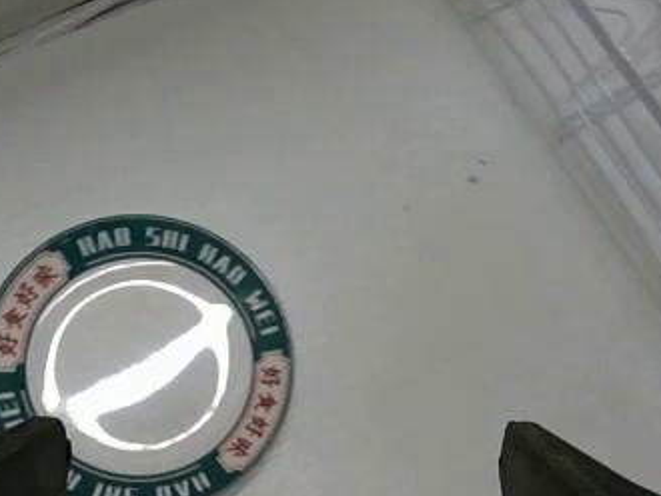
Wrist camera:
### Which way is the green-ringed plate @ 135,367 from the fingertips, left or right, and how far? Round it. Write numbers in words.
Left by four inches

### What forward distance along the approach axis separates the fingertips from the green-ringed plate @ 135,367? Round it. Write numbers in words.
Eight inches

